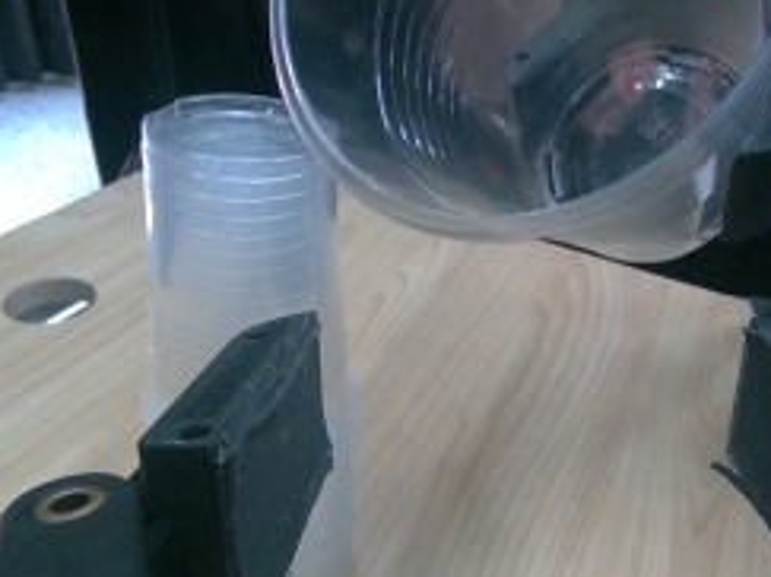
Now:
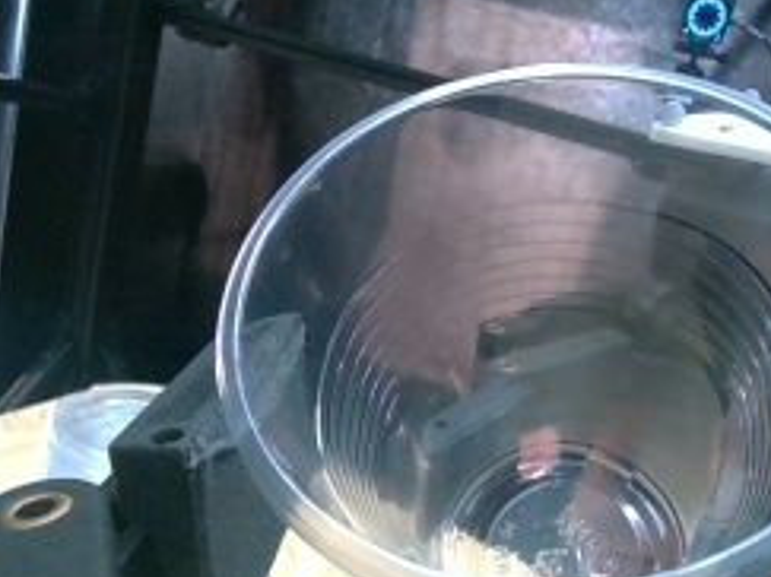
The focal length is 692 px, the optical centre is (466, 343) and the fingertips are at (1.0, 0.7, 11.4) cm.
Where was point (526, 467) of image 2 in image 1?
[622, 81]
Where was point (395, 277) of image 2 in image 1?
out of view
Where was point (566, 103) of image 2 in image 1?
out of view
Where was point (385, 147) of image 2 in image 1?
out of view
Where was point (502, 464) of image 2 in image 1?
[592, 81]
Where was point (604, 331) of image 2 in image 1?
out of view
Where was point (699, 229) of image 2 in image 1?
out of view
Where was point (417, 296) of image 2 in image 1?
out of view
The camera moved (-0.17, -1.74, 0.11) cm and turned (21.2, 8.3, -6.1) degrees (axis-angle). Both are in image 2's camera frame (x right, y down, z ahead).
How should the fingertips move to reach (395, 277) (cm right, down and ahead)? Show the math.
Match in image 1: out of view, so can't triangulate
Estimated depth: about 12.3 cm
Right of the camera = (x - centre x) * depth / focal length = (395 - 466) * 12.3 / 692 = -1.3 cm
Down from the camera = (y - centre y) * depth / focal length = (277 - 343) * 12.3 / 692 = -1.2 cm
Offset = (right, down, depth) - fingertips = (-1.3, -1.2, 12.3) - (1.0, 0.7, 11.4) = (-2.3, -1.9, 0.9) cm
Between the fingers? maybe
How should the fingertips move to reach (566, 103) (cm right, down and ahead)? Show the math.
Match in image 1: out of view, so can't triangulate
Estimated depth: about 10.7 cm
Right of the camera = (x - centre x) * depth / focal length = (566 - 466) * 10.7 / 692 = 1.5 cm
Down from the camera = (y - centre y) * depth / focal length = (103 - 343) * 10.7 / 692 = -3.7 cm
Offset = (right, down, depth) - fingertips = (1.5, -3.7, 10.7) - (1.0, 0.7, 11.4) = (0.5, -4.4, -0.7) cm
Between the fingers? no
